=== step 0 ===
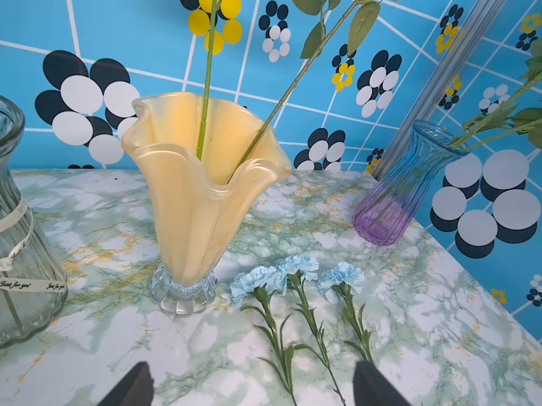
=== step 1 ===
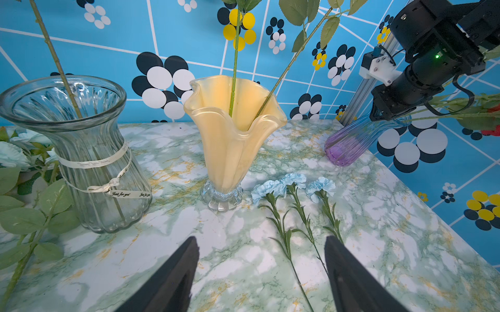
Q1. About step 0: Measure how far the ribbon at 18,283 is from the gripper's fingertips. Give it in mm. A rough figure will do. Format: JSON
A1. {"answer_mm": 249}

